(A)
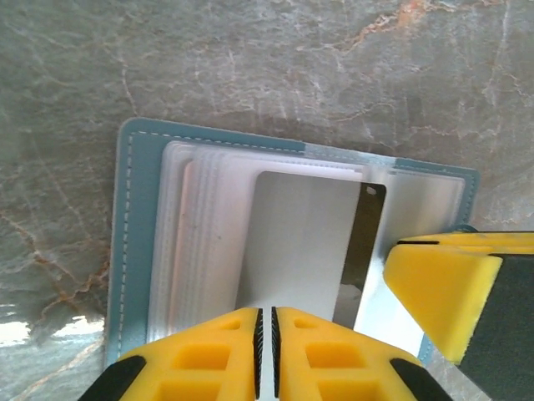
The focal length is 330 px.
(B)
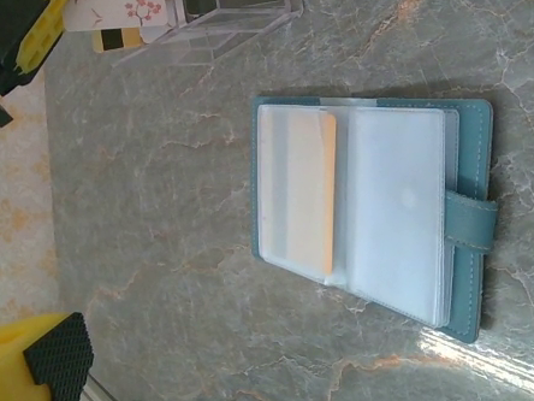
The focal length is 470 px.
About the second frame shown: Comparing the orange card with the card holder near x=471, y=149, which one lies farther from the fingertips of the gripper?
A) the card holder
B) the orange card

B

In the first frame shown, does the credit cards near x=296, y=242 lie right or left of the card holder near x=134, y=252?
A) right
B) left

A

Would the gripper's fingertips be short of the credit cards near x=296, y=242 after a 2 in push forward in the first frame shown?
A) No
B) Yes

A

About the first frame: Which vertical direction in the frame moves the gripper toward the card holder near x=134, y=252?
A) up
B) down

A

